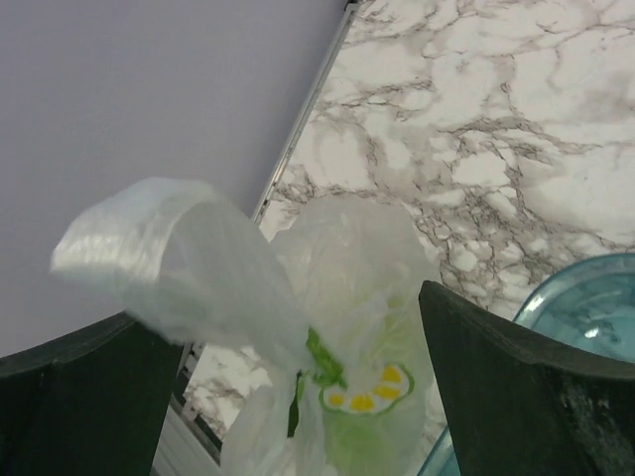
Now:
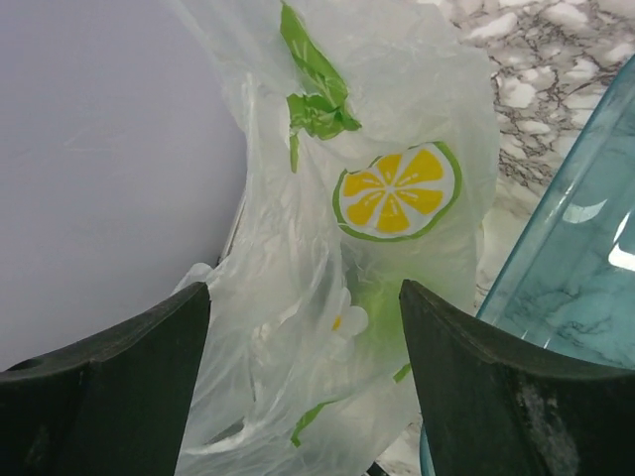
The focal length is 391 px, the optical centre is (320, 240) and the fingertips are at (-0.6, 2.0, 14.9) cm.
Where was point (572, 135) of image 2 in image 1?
[504, 305]
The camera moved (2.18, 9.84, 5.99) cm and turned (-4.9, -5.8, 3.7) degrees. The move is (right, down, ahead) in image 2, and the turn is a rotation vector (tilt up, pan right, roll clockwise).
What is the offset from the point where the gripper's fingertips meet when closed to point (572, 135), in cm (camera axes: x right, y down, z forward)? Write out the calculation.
Match in image 1: (504, 305)
Lens distortion: small
Without the rotation = (504, 305) rotated by (4.9, 5.8, -3.7) degrees = (556, 260)
Disparity in y = 260 - 135 = 125 px
Pixels from centre = 260 - 240 = 20 px
Depth = (focal length · move down - pixels from centre · move ahead) / disparity = (391 · 9.84 - 20 · 5.99) / 125 = (3847.44 - 119.8) / 125 = 3727.64 / 125 = 29.8 cm
Right of the camera ≈ 19.6 cm
Down from the camera ≈ -8.1 cm
Offset = (right, down, depth) - fingertips = (19.6, -8.1, 29.8) - (-0.6, 2.0, 14.9) = (20.2, -10.1, 14.9) cm
Between the fingers? no
